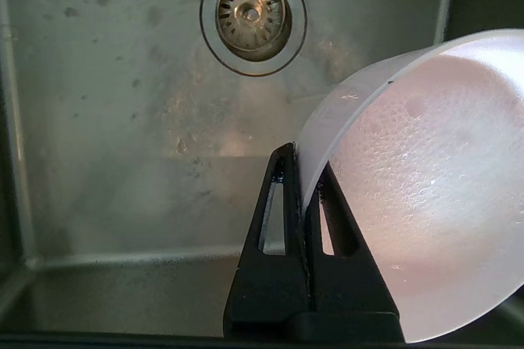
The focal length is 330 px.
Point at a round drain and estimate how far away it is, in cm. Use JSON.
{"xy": [254, 20], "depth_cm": 34.5}
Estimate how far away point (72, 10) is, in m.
0.300
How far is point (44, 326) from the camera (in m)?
0.285
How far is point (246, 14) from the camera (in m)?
0.342
